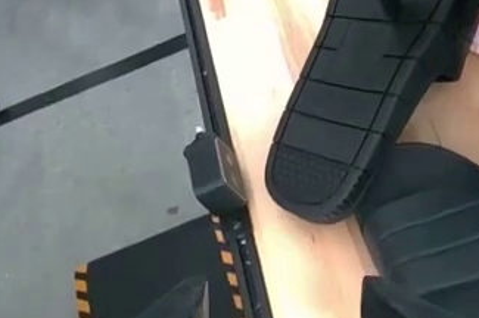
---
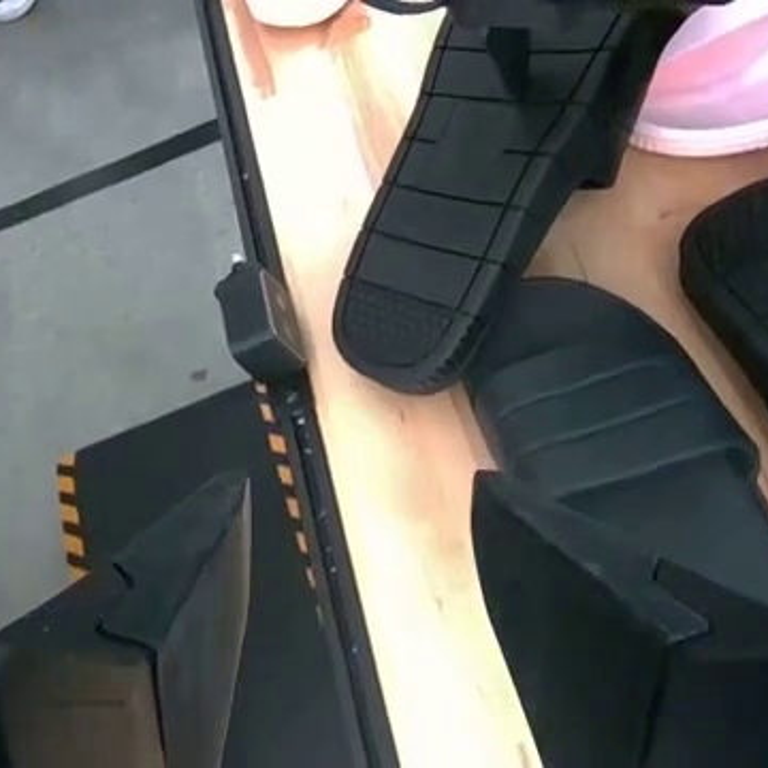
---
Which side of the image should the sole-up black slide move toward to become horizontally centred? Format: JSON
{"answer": "left"}
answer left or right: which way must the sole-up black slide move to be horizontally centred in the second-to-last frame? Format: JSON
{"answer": "left"}
